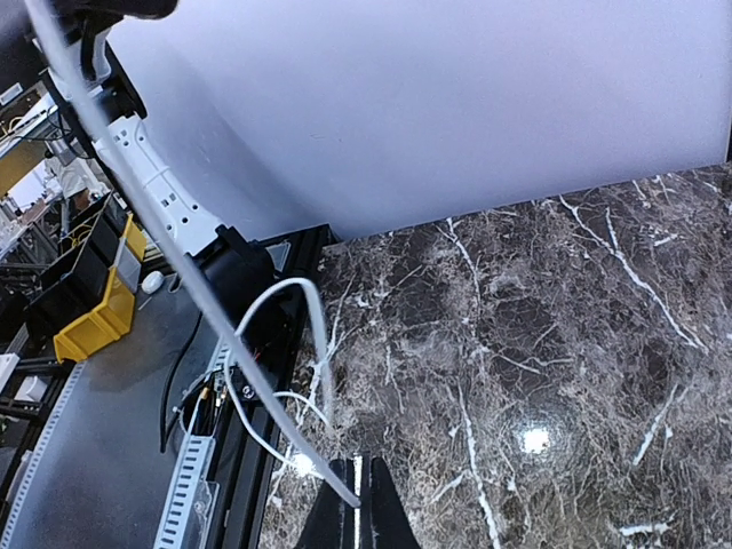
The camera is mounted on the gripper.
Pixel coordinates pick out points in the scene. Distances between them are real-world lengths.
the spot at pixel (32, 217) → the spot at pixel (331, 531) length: 137 in
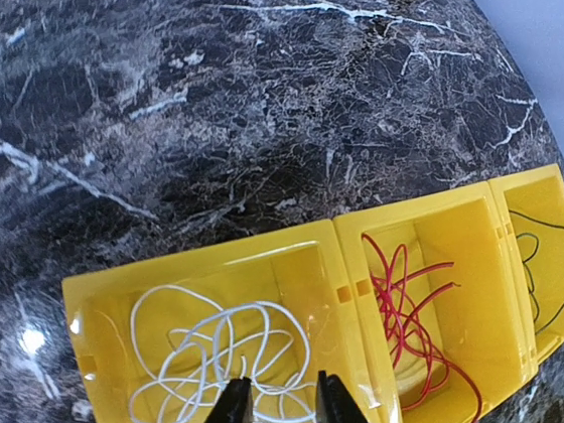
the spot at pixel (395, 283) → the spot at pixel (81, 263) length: 8 in
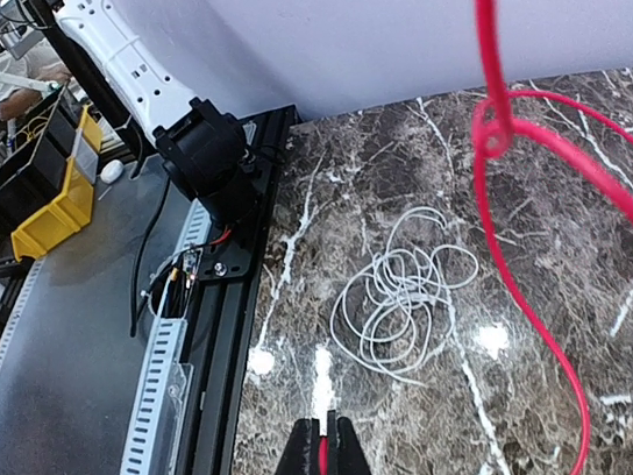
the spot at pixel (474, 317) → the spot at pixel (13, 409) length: 23 in
